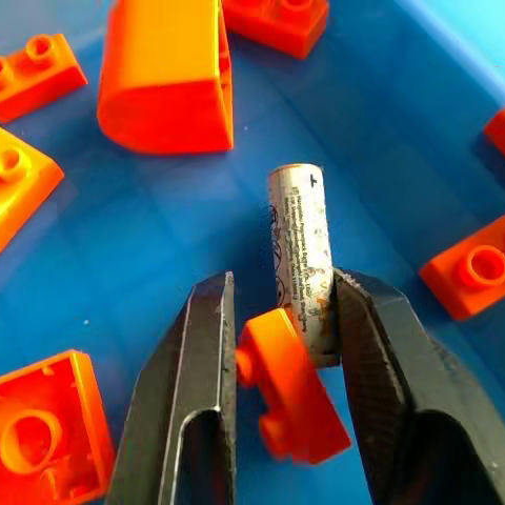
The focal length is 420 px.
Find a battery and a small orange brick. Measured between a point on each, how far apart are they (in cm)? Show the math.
Battery: at (300, 253), depth: about 9.2 cm
Small orange brick: at (289, 383), depth: about 8.3 cm
Difference in the image plane: about 2.6 cm
Depth difference = 9.2 - 8.3 = 0.9 cm
Distance = sqrt(difference in the image plane^2 + depth difference^2) = sqrt(2.6^2 + 0.9^2) = 2.8 cm
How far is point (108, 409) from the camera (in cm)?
10.1
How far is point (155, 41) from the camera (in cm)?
9.8
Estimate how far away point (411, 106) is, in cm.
11.8
